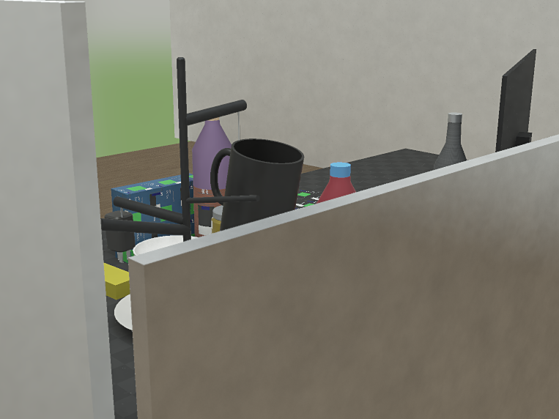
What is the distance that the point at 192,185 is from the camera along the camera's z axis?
1.62m

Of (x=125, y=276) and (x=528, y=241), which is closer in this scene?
(x=528, y=241)

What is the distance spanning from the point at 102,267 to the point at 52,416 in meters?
0.18

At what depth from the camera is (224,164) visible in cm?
154.5

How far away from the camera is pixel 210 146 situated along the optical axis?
1.53 m

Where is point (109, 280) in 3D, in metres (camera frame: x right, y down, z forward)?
(-0.322, 0.134, 1.406)

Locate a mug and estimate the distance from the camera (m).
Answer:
(258, 179), 0.868 m

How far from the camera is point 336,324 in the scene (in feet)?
2.28

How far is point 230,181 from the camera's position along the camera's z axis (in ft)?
2.93

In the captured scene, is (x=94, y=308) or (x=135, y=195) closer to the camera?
(x=94, y=308)

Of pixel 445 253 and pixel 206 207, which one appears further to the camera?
pixel 206 207

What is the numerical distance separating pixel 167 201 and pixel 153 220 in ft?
0.16

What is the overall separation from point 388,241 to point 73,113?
327 millimetres

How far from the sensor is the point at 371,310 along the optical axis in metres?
0.73

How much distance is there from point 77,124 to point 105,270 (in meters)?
0.93

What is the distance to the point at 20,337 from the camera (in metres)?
0.71

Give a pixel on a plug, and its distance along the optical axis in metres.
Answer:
(119, 238), 0.951 metres

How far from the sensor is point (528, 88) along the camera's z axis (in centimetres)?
161.9

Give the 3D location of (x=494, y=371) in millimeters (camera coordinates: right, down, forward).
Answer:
(275, 208, 950)
